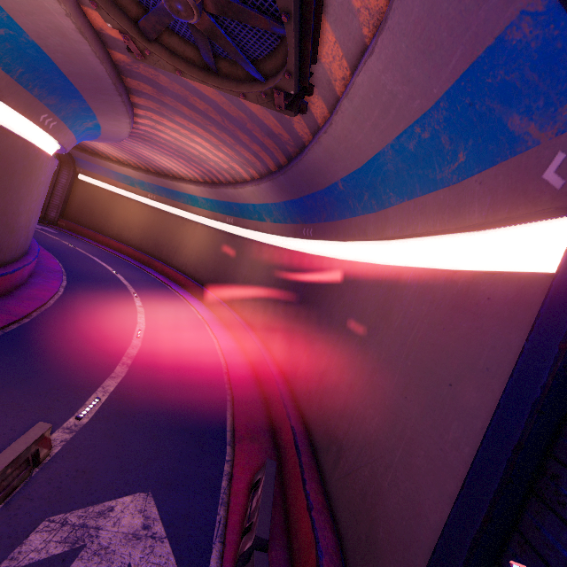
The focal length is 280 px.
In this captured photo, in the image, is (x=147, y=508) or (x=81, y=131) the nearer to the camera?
(x=147, y=508)

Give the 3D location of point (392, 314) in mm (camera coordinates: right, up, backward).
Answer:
(2846, -825, -7434)

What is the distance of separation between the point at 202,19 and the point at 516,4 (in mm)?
6135

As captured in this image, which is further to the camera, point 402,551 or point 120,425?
point 120,425

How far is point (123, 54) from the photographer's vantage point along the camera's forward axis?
34.1 feet

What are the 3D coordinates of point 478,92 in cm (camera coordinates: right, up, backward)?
(305, 298, -442)

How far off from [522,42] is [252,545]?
9.67 meters

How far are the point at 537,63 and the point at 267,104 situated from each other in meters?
6.69

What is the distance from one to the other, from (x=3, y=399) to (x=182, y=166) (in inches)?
936

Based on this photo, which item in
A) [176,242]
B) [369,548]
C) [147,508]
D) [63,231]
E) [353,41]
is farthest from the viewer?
[63,231]

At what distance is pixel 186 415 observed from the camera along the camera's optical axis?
35.1 feet

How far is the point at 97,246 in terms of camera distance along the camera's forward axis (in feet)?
125

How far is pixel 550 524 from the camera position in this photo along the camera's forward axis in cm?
224

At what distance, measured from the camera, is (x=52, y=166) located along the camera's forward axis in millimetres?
17328

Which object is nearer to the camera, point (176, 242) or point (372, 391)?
point (372, 391)

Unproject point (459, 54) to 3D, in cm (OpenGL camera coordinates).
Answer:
(266, 346, -429)

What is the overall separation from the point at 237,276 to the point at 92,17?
18658 millimetres

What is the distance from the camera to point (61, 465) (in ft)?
23.1

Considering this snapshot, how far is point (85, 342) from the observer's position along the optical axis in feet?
43.1

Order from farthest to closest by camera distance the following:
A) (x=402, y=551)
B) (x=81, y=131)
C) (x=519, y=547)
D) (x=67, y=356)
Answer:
(x=81, y=131), (x=67, y=356), (x=402, y=551), (x=519, y=547)

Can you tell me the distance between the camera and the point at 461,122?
198 inches

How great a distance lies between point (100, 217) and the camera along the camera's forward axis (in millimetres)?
41219

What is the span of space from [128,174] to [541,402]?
147 ft
